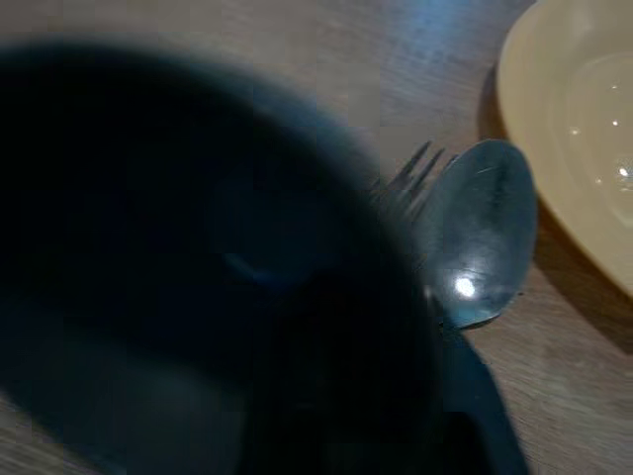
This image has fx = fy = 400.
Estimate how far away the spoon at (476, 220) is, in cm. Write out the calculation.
True size ≈ 4.7 cm
Edges: (462, 152), (497, 316)
Size in the image = √((497 - 462)² + (316 - 152)²) = 168 px
Distance from the camera = focal length × true size / size in the image = 400 × 4.7 / 168 = 11.2 cm
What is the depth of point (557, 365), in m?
0.115
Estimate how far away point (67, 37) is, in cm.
9.3
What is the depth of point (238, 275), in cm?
11.4
